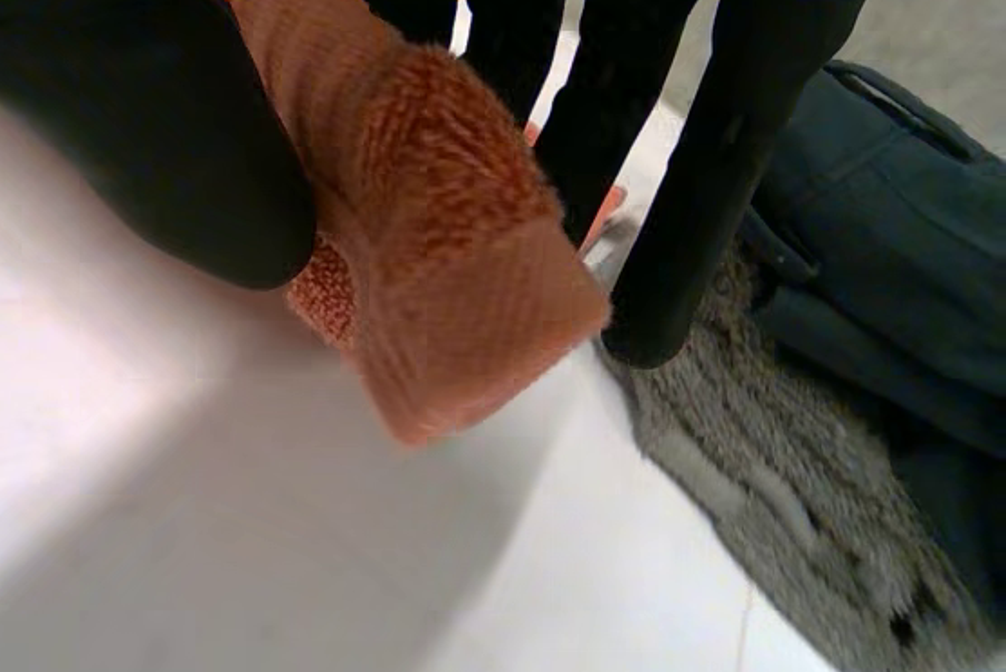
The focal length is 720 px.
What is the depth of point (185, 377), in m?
0.183
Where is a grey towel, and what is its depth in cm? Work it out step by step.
Location: (791, 497)
Edge pixels: (730, 551), (882, 440)
Span in pixels = sqrt((882 - 730)^2 + (551 - 440)^2) = 188 px
Real span: about 6.1 cm
Depth = focal length * real span / span in pixels = 720 * 6.1 / 188 = 23.4 cm
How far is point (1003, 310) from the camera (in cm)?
17.7
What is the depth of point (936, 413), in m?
0.201
